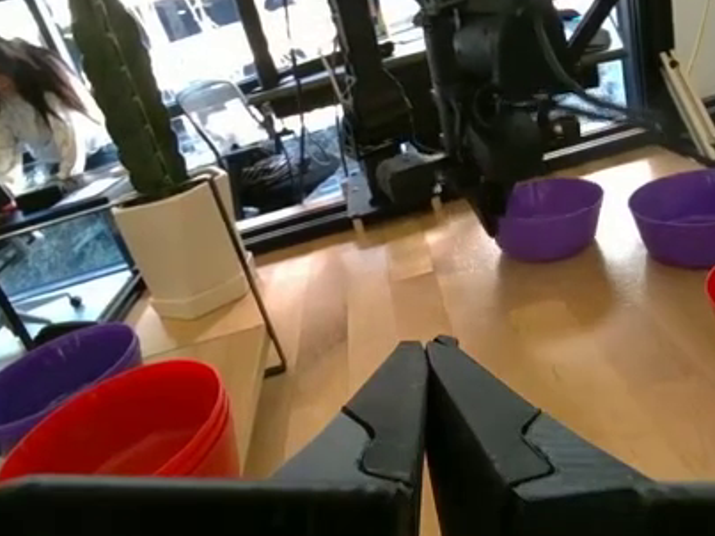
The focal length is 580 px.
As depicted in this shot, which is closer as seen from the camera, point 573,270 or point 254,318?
point 573,270

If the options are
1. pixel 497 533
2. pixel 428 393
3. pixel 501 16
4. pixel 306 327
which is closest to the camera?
pixel 497 533

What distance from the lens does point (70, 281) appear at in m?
3.201

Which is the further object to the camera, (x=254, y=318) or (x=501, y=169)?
(x=254, y=318)

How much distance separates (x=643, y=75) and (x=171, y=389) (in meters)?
0.668

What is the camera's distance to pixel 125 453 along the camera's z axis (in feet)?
1.146

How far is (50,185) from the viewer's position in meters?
1.965

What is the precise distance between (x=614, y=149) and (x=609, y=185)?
102 mm

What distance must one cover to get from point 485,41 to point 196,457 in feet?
1.095

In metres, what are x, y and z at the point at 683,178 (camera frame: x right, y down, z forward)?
(0.303, -0.083, 0.520)

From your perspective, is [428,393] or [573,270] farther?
[573,270]

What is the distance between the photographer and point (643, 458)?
1.038ft

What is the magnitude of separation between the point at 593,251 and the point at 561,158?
0.806 ft

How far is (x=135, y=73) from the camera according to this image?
0.577 meters

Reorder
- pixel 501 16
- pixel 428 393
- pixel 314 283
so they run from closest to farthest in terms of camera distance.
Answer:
pixel 428 393, pixel 501 16, pixel 314 283

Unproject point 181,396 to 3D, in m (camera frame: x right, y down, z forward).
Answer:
(-0.104, 0.077, 0.345)

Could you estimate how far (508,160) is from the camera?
463 millimetres

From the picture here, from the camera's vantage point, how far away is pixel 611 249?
21.02 inches

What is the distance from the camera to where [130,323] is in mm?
695

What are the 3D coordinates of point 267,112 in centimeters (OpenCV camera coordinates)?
(-19.3, -33.3, 123.2)

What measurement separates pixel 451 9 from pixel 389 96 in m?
0.266

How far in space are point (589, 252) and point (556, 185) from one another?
0.088 meters

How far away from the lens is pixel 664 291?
1.475ft
